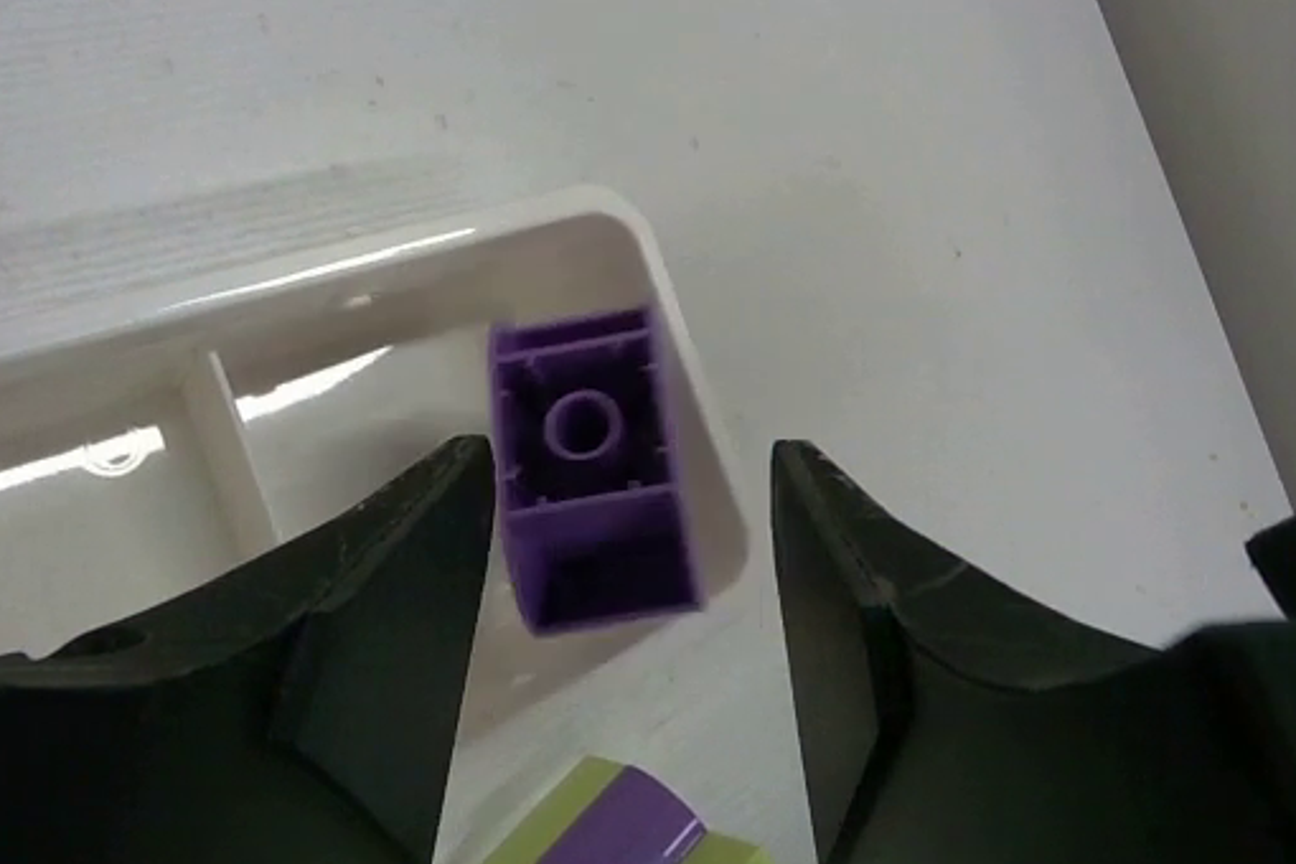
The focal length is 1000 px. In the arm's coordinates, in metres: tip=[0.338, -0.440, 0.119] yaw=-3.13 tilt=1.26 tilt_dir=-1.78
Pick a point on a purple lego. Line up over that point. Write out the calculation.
Purple lego: at (631, 839)
Spot straight below the gripper: (404, 538)
Error right in the picture: about 0.046 m
Error up in the picture: about -0.067 m
Picture right, in the arm's axes = (cos(yaw), sin(yaw)) = (cos(-3.13), sin(-3.13)) = (-1.000, -0.012)
Picture up, in the arm's axes = (-sin(yaw), cos(yaw)) = (0.012, -1.000)
Move = error right * picture right + error up * picture up = 0.046 * (-1.000, -0.012) + (-0.067) * (0.012, -1.000) = (-0.047, 0.066) m
New position = tip + move = (0.338, -0.440) + (-0.047, 0.066) = (0.291, -0.374) m
Distance to move = sqrt((-0.047)^2 + 0.066^2) = 0.081 m
Lined up already (within 0.02 m)? 0.081 >= 0.02, so no
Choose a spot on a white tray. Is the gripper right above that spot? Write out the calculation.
White tray: at (54, 491)
Spot straight below the gripper: (404, 538)
Error right in the picture: about -0.074 m
Error up in the picture: about 0.004 m
Picture right, in the arm's axes = (cos(yaw), sin(yaw)) = (cos(-3.13), sin(-3.13)) = (-1.000, -0.012)
Picture up, in the arm's axes = (-sin(yaw), cos(yaw)) = (0.012, -1.000)
Move = error right * picture right + error up * picture up = -0.074 * (-1.000, -0.012) + 0.004 * (0.012, -1.000) = (0.074, -0.003) m
New position = tip + move = (0.338, -0.440) + (0.074, -0.003) = (0.412, -0.443) m
Distance to move = sqrt(0.074^2 + (-0.003)^2) = 0.074 m
Lined up (within 0.02 m)? 0.074 >= 0.02, so no
